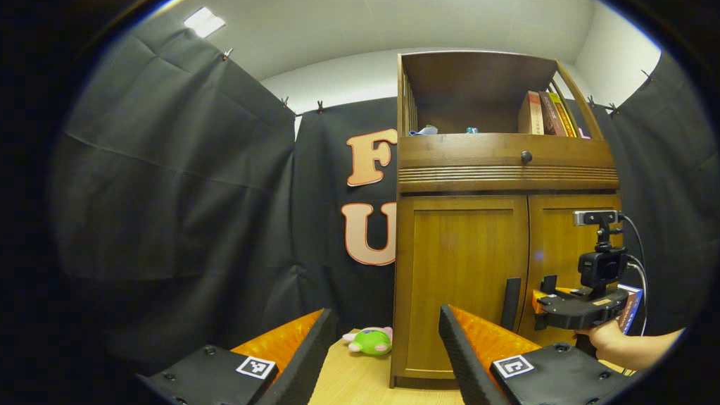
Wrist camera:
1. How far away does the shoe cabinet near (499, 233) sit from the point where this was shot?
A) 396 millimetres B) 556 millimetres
A)
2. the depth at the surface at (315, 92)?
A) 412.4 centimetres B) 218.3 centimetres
B)
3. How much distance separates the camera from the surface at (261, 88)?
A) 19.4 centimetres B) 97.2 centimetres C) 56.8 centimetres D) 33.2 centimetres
B)
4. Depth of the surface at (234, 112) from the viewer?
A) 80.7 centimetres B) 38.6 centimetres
A)
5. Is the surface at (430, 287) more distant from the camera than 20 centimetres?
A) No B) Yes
B)
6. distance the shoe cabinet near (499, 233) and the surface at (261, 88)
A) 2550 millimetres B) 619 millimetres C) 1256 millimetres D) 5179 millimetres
C)
